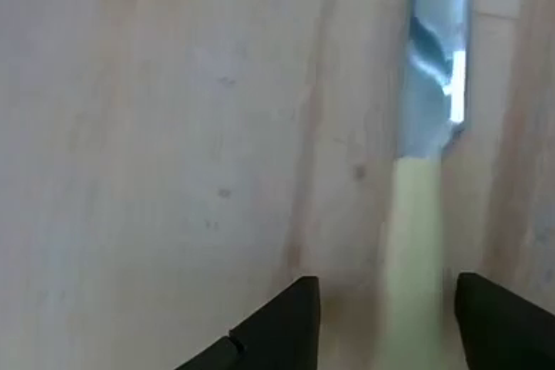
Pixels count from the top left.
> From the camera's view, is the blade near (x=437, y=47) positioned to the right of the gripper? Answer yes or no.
yes
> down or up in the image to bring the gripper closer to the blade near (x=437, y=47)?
up
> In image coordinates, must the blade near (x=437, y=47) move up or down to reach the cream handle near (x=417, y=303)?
down
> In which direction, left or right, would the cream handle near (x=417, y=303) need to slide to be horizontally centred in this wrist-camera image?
left
